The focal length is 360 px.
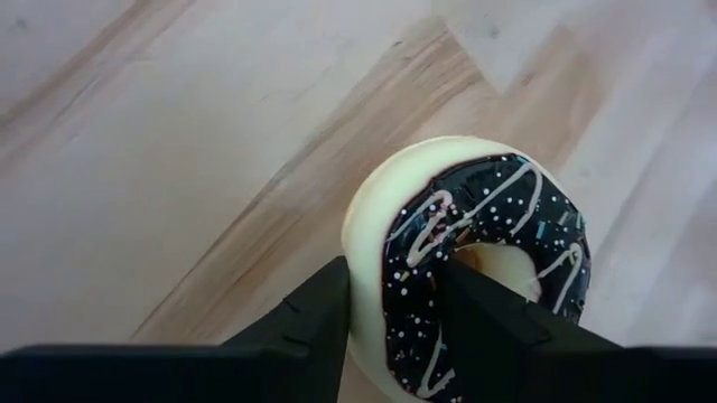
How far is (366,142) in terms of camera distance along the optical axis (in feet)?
0.387

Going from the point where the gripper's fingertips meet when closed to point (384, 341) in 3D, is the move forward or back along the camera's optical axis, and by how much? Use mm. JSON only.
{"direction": "back", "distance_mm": 19}

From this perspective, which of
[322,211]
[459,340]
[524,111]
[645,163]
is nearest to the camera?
[459,340]

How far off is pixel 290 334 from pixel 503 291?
47 mm

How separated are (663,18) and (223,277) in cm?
22.8

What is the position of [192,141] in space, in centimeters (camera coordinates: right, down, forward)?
(-4.6, -1.7, 9.8)

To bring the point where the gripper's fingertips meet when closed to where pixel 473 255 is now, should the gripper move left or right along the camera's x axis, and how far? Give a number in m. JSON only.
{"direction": "right", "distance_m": 0.022}

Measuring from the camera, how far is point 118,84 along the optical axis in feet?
0.299

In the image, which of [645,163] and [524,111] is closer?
[524,111]

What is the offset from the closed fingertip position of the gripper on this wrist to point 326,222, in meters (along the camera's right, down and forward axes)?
(-0.021, -0.014, 0.005)

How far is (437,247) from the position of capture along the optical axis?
91 millimetres

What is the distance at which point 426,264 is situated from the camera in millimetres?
91

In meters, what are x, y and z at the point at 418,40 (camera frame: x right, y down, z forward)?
(0.019, -0.056, 0.123)

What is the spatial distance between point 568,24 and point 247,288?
162mm

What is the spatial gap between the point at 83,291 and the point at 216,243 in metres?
0.034

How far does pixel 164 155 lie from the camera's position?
96 millimetres

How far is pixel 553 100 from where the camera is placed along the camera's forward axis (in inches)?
5.85

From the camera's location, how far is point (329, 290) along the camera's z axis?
80 millimetres

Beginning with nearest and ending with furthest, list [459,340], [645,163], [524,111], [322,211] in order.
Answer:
1. [459,340]
2. [322,211]
3. [524,111]
4. [645,163]

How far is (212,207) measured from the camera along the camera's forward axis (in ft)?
0.333

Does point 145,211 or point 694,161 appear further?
point 694,161

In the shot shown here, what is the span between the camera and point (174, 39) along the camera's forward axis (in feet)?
0.312

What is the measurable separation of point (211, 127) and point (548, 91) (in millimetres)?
129

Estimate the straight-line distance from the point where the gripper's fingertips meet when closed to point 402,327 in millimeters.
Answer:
22

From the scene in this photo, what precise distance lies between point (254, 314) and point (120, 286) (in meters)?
0.036

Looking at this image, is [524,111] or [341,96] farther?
[524,111]

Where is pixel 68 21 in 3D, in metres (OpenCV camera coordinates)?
(-0.071, -0.044, 0.087)
